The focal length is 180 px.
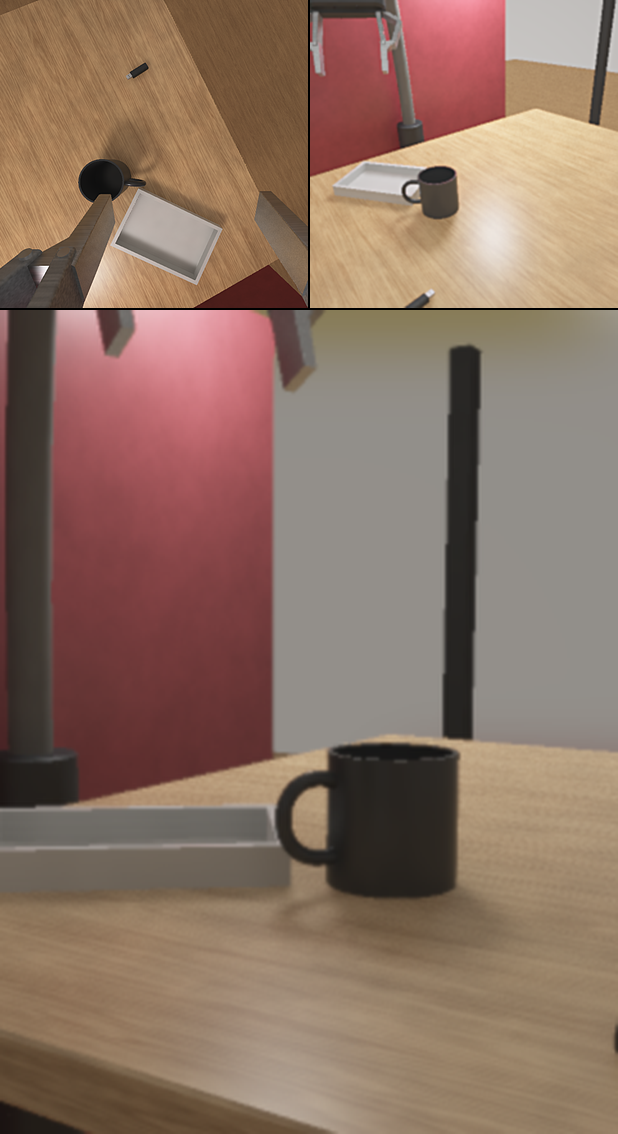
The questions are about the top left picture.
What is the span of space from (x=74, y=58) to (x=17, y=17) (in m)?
0.150

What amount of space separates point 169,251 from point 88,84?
0.409 m

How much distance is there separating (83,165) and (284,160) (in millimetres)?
1176

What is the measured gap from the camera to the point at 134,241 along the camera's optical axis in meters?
0.401

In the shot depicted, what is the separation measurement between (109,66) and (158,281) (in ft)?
1.594

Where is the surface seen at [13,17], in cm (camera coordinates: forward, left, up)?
(43.3, 30.4, 29.7)

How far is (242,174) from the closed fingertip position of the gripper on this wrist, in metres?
0.336

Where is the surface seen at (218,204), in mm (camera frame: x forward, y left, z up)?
(400, -147, -116)

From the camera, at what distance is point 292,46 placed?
109.4 centimetres

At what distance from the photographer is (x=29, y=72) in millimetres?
427

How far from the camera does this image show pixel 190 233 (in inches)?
15.63

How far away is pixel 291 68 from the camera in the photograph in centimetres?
108.9

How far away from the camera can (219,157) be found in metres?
0.404

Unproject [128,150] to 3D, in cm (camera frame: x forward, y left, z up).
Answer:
(41.2, 5.5, 0.7)

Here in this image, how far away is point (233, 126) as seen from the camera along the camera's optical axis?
42.88 inches

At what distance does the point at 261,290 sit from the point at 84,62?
2.650 feet

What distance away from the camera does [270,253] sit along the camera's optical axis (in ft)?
1.282

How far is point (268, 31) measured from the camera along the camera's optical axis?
1.104 metres

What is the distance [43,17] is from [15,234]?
1.547 feet
